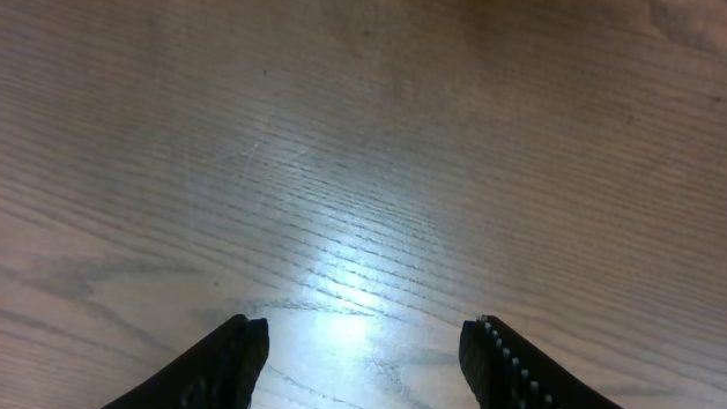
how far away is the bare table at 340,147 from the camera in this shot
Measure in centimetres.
19.0 centimetres from the camera.
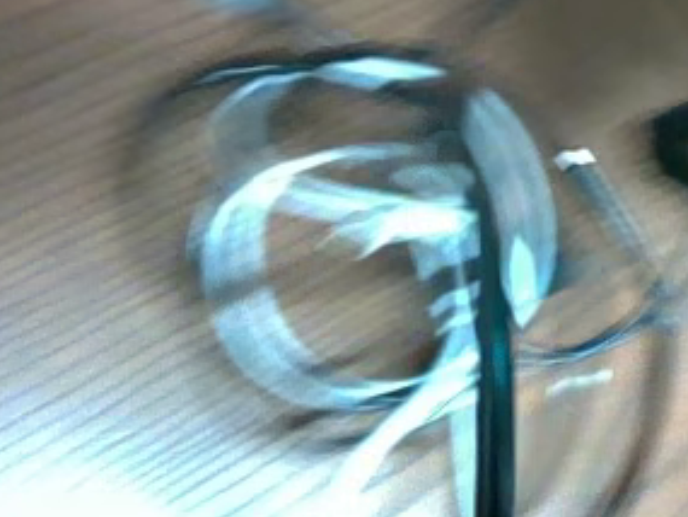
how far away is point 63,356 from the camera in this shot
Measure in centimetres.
21.7 centimetres from the camera.
